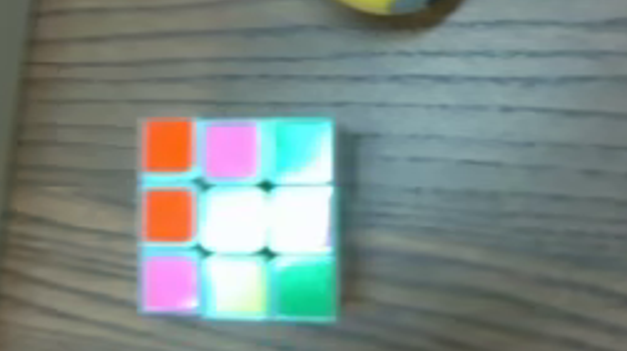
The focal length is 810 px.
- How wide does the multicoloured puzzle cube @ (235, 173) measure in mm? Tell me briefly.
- Roughly 55 millimetres.
